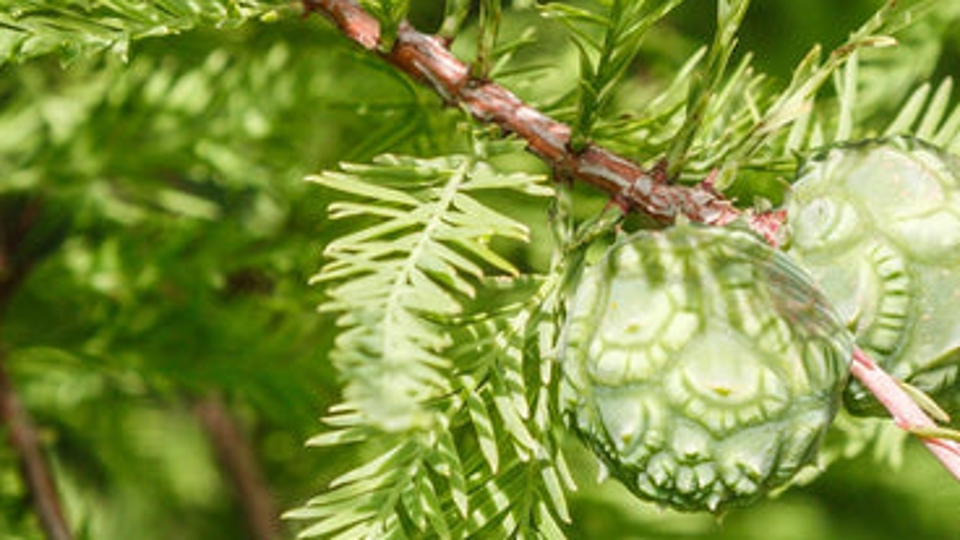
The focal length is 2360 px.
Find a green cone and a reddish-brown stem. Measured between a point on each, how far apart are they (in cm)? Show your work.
Green cone: at (700, 366), depth ≈ 19.8 cm
Reddish-brown stem: at (50, 523), depth ≈ 28.2 cm
Gap in the image plane ≈ 7.0 cm
Depth gap = 28.2 - 19.8 = 8.4 cm
Straight-line distance = sqrt(gap in the image plane^2 + depth gap^2) = sqrt(7.0^2 + 8.4^2) = 10.9 cm
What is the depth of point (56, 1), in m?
0.214
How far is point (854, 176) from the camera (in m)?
0.214
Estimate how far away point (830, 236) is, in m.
0.213
